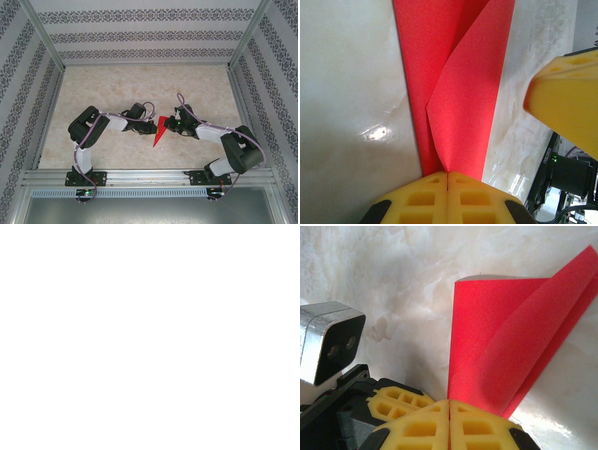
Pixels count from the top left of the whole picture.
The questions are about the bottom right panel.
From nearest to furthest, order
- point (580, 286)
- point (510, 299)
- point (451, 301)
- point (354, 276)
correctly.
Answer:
point (580, 286), point (510, 299), point (451, 301), point (354, 276)

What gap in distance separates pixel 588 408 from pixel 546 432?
0.083 feet

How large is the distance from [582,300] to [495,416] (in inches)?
2.44

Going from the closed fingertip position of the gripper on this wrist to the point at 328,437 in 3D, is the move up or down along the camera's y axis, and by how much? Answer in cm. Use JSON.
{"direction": "down", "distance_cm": 2.6}

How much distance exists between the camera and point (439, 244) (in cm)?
13.4

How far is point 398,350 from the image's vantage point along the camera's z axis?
188 millimetres

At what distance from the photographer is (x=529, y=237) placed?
0.091m

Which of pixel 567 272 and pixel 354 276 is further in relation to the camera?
pixel 354 276

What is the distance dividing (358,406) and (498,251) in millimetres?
132

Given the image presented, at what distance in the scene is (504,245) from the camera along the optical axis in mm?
101

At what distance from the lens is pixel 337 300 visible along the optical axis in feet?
1.002

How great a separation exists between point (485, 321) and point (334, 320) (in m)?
0.088

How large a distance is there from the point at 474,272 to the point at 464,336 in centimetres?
4.2

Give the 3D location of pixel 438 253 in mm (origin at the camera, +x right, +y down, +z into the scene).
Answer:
(-8, -64, 135)

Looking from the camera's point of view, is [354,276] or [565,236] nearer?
[565,236]

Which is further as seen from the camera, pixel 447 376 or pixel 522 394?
pixel 447 376

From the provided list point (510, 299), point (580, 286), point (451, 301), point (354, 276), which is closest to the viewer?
point (580, 286)

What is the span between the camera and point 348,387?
0.454 feet

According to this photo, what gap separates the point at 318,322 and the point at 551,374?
0.125 m

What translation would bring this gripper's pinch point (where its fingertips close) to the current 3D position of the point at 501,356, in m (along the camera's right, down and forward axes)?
(0.030, -0.026, 0.012)

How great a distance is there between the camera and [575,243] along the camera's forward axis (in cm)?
7.9

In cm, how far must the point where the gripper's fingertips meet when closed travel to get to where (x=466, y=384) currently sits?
3.7

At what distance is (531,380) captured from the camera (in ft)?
0.319

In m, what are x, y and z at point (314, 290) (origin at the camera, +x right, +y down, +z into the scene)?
(-0.306, -0.113, 0.411)

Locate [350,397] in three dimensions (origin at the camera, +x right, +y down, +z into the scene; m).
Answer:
(-0.073, 0.043, 0.135)

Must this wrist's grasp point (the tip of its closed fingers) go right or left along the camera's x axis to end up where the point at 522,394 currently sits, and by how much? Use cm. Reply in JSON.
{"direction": "right", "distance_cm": 4.1}
